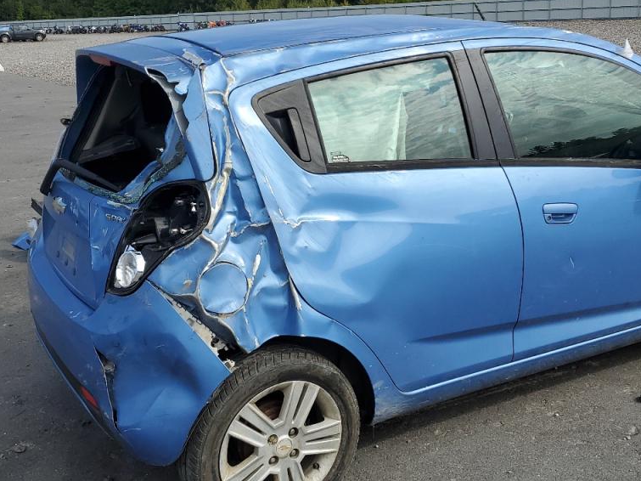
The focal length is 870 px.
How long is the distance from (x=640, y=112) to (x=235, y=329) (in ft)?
7.23

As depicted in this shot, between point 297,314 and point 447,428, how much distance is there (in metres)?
1.23

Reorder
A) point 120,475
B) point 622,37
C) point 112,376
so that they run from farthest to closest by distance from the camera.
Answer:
1. point 622,37
2. point 120,475
3. point 112,376

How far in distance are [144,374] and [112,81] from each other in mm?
1521

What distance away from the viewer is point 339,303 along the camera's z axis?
3254mm

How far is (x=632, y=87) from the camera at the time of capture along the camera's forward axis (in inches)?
158

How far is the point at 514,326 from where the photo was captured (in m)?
3.70

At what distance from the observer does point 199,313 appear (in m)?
3.07

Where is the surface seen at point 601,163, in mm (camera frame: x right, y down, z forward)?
(1245, -341, 3795)

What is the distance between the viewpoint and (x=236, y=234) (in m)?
3.12

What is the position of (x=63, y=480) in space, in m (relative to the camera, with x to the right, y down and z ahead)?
(-1.09, 1.02, 3.81)

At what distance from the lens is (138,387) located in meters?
3.13

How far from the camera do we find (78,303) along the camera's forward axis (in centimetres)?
344

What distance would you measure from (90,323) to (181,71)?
3.25 ft

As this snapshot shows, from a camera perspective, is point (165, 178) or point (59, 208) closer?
point (165, 178)

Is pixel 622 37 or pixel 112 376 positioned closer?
pixel 112 376

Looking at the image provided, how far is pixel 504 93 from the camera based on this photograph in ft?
12.1

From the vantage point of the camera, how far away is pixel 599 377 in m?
4.40

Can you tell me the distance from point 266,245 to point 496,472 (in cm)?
140

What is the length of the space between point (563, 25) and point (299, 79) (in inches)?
1989

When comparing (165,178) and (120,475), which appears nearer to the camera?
(165,178)

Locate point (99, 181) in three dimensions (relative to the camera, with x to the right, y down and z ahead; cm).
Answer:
(-89, -24, 360)

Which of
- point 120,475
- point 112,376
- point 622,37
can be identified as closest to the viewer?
point 112,376
